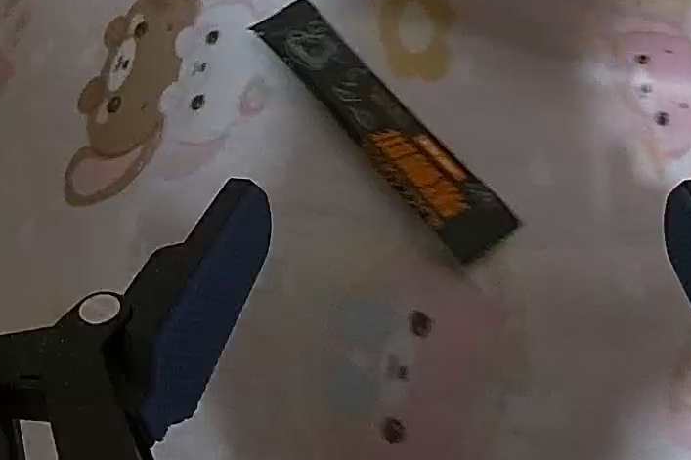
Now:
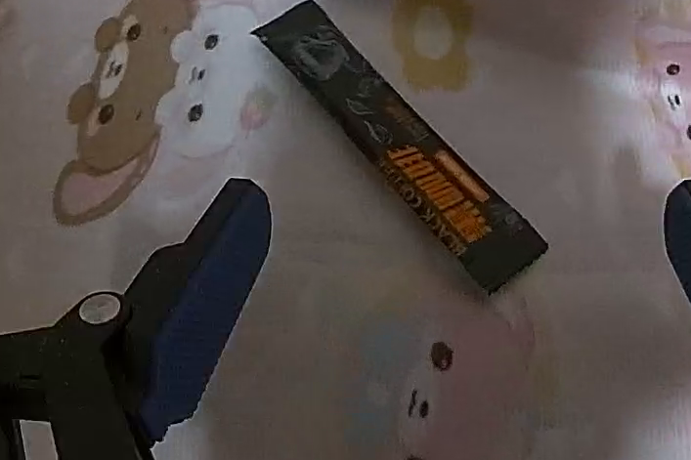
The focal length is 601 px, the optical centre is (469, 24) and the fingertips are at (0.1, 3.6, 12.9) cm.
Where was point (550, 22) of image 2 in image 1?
[523, 16]
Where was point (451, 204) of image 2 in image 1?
[429, 182]
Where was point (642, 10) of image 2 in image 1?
[608, 2]
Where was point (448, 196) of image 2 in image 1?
[427, 175]
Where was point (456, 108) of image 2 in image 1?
[435, 96]
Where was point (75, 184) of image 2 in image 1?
[85, 168]
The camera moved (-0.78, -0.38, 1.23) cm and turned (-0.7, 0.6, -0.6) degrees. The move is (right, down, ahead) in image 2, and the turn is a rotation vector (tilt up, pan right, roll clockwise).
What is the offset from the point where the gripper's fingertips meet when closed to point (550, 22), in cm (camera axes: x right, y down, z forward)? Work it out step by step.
Match in image 1: (523, 16)
Lens distortion: small
Corrected for the turn = (523, 16) rotated by (0.7, -0.6, 0.6) degrees = (517, 9)
Shift in x = 517 - 550 = -33 px
Pixels from centre = 517 - 469 = 48 px
Depth = (focal length * move right - pixels from centre * move ahead) / shift = (601 * (-0.78) - 48 * 1.23) / (-33) = (-468.78 - 59.04) / (-33) = -527.82 / (-33) = 16.0 cm
Right of the camera = (x - centre x) * depth / focal length = (550 - 469) * 16.0 / 601 = 2.2 cm
Down from the camera = (y - centre y) * depth / focal length = (22 - 24) * 16.0 / 601 = -0.1 cm
From the fingertips = (right, down, depth) - fingertips = (2.2, -0.1, 16.0) - (0.1, 3.6, 12.9) = (2.1, -3.7, 3.1) cm
Between the fingers? no
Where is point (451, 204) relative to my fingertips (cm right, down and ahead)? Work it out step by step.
Match in image 1: (429, 182)
Lens distortion: small
Corrected for the turn = (429, 182) rotated by (0.7, -0.6, 0.6) degrees = (421, 174)
Shift in x = 421 - 451 = -30 px
Pixels from centre = 421 - 469 = -48 px
Depth = (focal length * move right - pixels from centre * move ahead) / shift = (601 * (-0.78) - (-48) * 1.23) / (-30) = (-468.78 - (-59.04)) / (-30) = -409.74 / (-30) = 13.7 cm
Right of the camera = (x - centre x) * depth / focal length = (451 - 469) * 13.7 / 601 = -0.4 cm
Down from the camera = (y - centre y) * depth / focal length = (204 - 24) * 13.7 / 601 = 4.1 cm
From the fingertips = (right, down, depth) - fingertips = (-0.4, 4.1, 13.7) - (0.1, 3.6, 12.9) = (-0.5, 0.5, 0.8) cm
Between the fingers? maybe
